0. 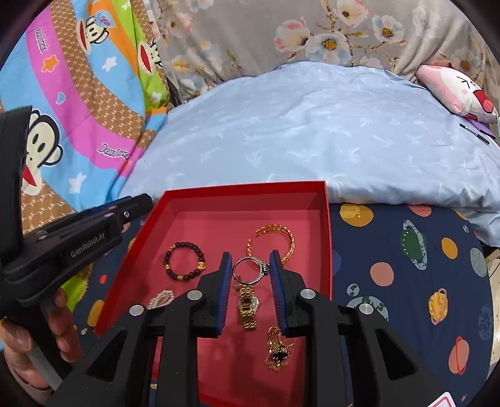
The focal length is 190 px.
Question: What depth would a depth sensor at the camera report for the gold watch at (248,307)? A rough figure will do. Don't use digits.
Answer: Eighteen centimetres

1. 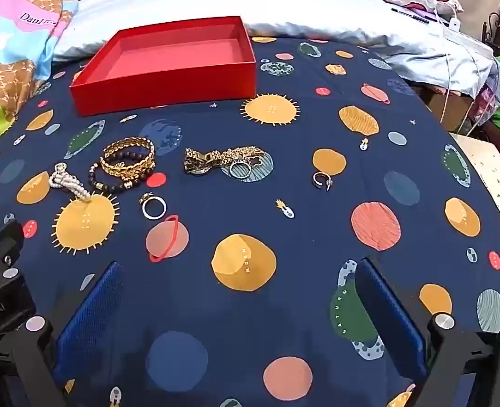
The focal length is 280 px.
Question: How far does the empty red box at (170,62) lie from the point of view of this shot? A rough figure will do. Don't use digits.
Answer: Forty-two centimetres

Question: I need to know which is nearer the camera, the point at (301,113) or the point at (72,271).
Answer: The point at (72,271)

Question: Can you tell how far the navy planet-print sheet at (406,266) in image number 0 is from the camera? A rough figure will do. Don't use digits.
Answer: Sixteen centimetres

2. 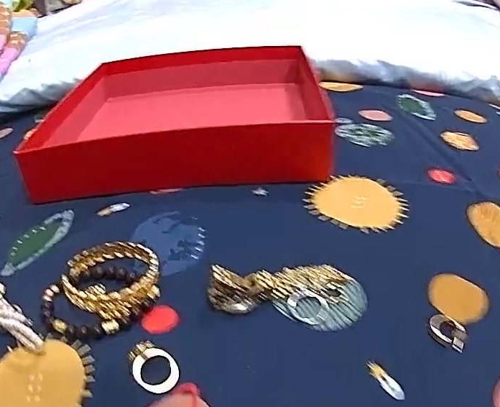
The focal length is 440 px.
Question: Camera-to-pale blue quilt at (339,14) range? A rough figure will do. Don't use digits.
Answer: Seventy-seven centimetres

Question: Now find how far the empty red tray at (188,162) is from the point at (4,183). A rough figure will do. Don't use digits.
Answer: Twenty centimetres

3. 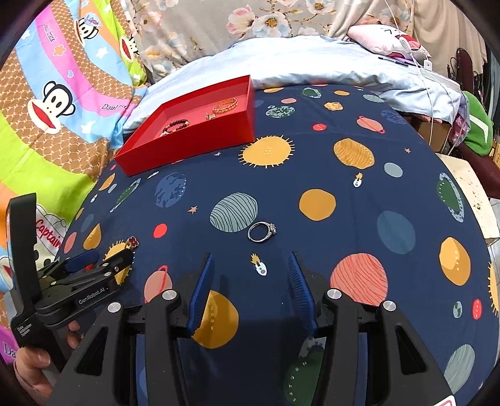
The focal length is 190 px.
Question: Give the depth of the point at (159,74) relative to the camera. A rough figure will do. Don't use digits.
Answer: Ninety-three centimetres

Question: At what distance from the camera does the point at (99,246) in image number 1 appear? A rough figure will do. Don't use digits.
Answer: Twenty-one centimetres

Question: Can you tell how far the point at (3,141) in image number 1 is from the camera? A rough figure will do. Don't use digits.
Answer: Thirty-one centimetres

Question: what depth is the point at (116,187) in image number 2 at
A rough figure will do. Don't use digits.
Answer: Thirty-three centimetres

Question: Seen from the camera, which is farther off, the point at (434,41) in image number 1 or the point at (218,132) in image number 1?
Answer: The point at (434,41) in image number 1

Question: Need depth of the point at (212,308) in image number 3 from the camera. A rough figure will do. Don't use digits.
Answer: Thirteen centimetres

